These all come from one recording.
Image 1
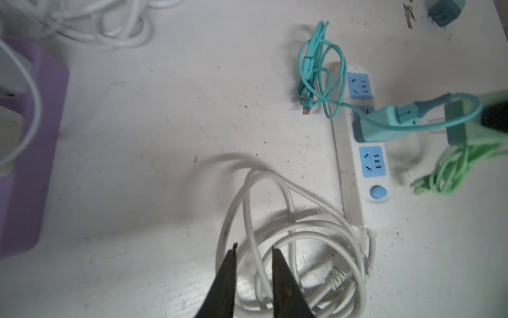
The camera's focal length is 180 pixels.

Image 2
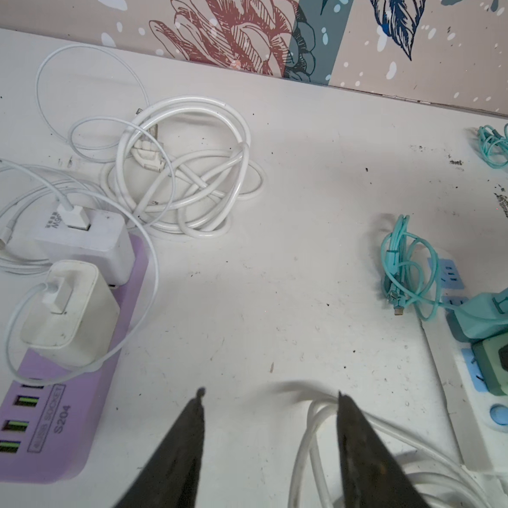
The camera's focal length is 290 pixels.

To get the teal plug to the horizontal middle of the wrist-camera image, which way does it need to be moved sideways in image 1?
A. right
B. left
B. left

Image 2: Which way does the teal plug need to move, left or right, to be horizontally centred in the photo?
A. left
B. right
A. left

